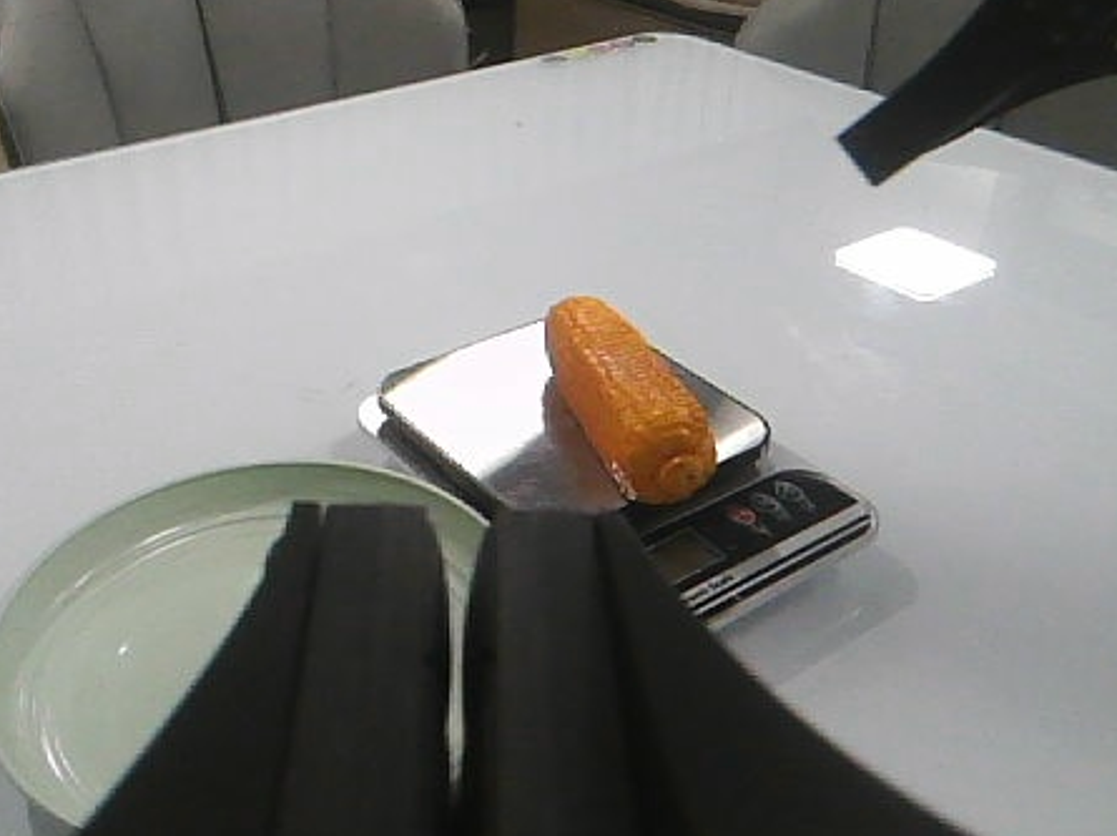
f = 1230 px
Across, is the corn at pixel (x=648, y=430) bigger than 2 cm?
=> yes
